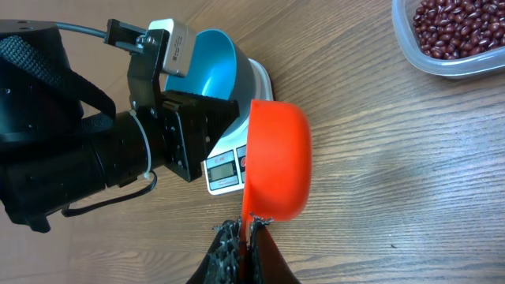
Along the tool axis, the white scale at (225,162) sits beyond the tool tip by 11.5 inches.
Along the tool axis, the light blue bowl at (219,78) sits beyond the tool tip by 14.2 inches.
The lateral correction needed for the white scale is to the left.
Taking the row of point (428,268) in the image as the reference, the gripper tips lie above it.
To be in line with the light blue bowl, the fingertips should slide 2.1 inches left.
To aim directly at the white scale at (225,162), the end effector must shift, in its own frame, down.
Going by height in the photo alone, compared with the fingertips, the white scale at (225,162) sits higher.
